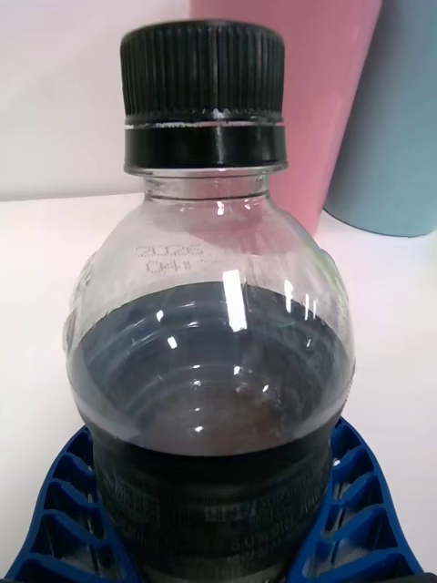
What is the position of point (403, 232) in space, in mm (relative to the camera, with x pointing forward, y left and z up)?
(404, -212, 69)

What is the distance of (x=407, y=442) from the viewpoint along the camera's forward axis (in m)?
0.198

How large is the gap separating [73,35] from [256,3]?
0.209 meters

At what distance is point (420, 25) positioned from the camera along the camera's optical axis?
301 mm

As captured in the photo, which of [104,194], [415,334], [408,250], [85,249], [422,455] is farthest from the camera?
[104,194]

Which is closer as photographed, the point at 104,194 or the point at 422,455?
the point at 422,455

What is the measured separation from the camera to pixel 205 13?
0.267 m

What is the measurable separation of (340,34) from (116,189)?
11.77 inches

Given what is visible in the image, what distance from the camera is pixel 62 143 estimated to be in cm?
40.6

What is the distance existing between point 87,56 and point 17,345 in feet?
1.001

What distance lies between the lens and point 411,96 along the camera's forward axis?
0.329m

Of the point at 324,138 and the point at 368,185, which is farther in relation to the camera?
the point at 368,185

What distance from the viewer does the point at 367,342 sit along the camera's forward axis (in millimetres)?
265

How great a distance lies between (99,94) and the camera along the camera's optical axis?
386 mm

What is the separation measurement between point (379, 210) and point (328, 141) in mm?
123

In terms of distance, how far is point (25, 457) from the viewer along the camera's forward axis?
18.0 cm

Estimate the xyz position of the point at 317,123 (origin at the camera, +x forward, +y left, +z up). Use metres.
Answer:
(0.297, -0.084, 0.142)

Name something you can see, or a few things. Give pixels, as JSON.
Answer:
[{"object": "bottle", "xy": [213, 345]}]
